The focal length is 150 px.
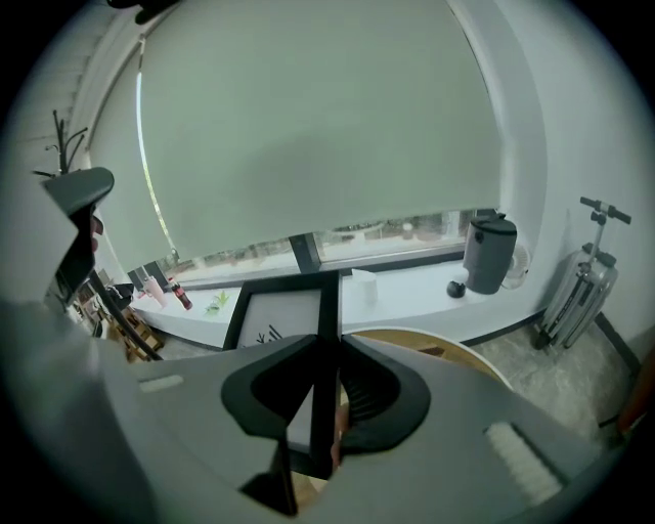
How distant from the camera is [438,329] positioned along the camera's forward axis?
489mm

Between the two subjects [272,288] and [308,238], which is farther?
[308,238]

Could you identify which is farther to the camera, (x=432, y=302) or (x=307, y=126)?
(x=432, y=302)

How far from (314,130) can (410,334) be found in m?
0.69

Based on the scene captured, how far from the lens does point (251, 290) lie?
0.454ft

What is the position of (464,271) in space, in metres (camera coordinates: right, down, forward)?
(0.504, 0.043, 0.466)

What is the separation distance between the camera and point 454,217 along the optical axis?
0.73 metres

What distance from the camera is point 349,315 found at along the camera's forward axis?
571 millimetres

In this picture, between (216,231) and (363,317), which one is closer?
(363,317)

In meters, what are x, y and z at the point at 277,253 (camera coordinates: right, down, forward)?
(-0.318, -0.043, 0.919)

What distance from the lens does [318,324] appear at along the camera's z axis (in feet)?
0.38

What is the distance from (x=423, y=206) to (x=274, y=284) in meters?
0.58

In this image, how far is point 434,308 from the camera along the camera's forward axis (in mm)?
493

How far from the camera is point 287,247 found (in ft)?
2.94

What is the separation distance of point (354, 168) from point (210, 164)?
0.59 m

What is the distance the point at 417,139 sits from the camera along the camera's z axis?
39.3 cm

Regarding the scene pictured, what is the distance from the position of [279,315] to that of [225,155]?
2.246 feet
